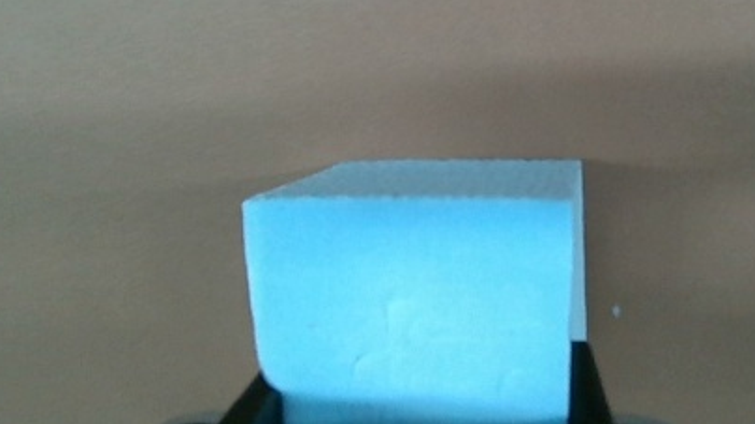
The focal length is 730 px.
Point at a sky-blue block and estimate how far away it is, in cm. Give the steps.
Position in the image: (417, 303)
Endpoints: (258, 355), (569, 355)
Apparent size = 569 - 258 = 311 px
Real size ≈ 5.5 cm
Distance = focal length * real size / apparent size = 730 * 5.5 / 311 = 12.9 cm
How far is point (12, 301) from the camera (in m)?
0.196
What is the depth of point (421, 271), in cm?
12.4
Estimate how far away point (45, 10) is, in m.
0.182
